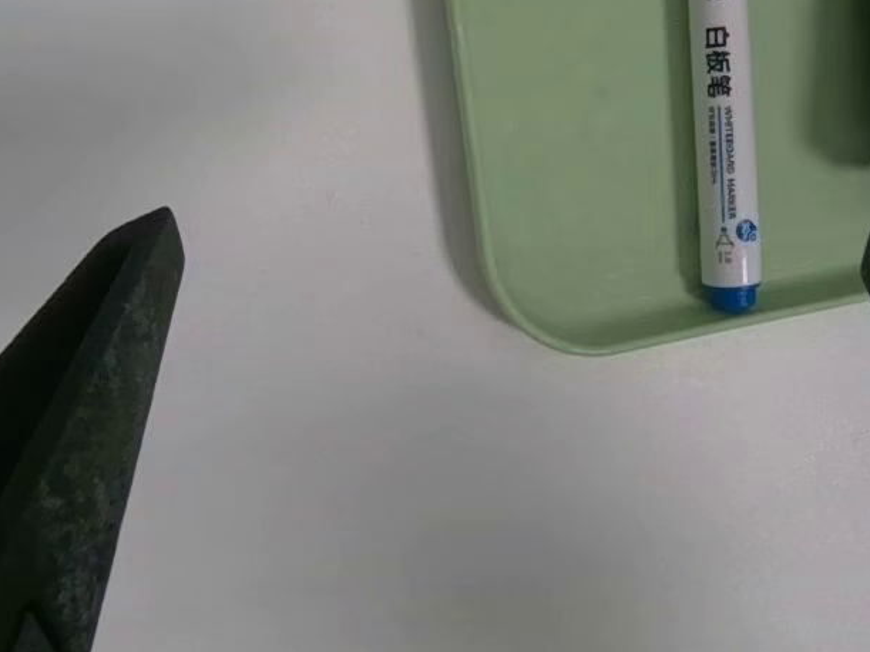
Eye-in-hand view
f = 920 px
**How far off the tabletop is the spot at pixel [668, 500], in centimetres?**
Its height is 0.0 cm.

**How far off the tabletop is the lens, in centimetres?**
It's 24.3 cm up.

